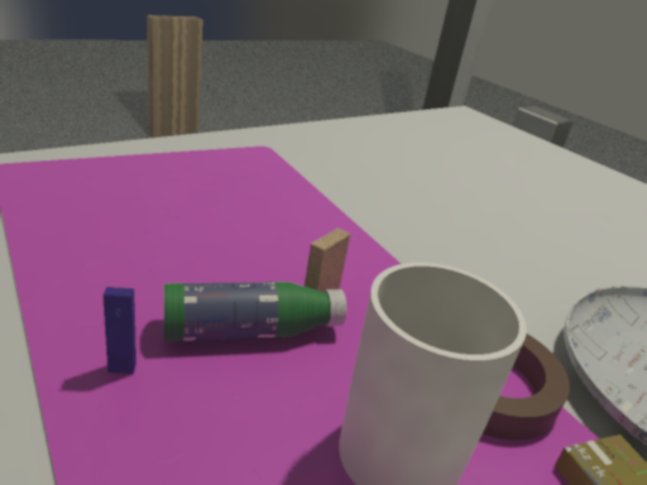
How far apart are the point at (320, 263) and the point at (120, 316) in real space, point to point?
Around 17cm.
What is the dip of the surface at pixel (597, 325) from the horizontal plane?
Around 21°.
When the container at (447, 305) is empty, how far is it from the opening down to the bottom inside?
Around 12cm.
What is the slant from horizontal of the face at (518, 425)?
Around 90°.
